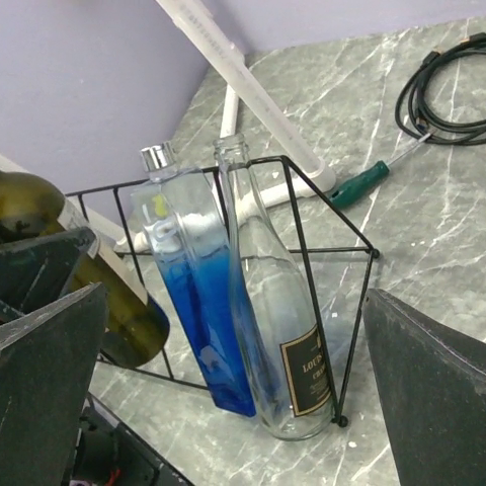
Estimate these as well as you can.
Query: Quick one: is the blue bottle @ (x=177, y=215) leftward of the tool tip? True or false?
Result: True.
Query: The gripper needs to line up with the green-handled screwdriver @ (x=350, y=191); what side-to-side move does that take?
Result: 134 mm right or so.
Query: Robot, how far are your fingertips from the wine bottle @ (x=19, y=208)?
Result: The wine bottle @ (x=19, y=208) is 240 mm away.
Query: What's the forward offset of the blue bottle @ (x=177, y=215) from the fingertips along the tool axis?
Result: It's 219 mm.
